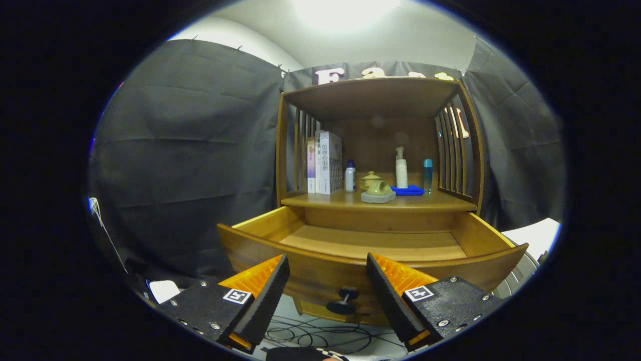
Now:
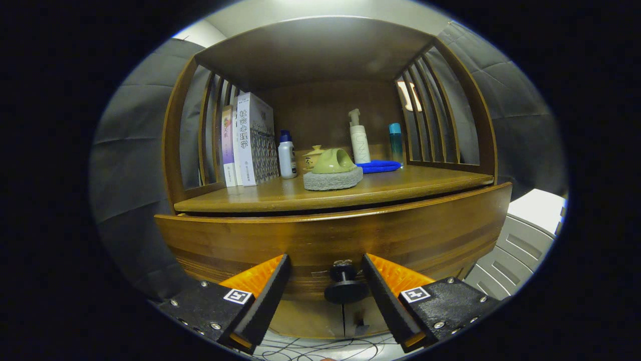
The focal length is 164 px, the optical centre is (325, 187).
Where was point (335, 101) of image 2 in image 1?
[390, 132]
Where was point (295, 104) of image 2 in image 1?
[356, 132]
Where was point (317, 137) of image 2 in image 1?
[373, 162]
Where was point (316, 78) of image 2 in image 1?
[374, 111]
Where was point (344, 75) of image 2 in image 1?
[397, 110]
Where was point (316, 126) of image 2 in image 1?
[373, 153]
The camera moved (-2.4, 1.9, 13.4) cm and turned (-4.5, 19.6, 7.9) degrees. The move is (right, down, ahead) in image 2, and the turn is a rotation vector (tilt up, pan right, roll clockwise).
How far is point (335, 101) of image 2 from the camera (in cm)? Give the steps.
Same point in image 1: (390, 132)
Lens distortion: too large to triangulate
Depth by eye ≈ 54.0 cm
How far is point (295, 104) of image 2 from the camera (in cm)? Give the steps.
Same point in image 1: (356, 132)
Lens distortion: too large to triangulate
Depth by eye ≈ 53.9 cm
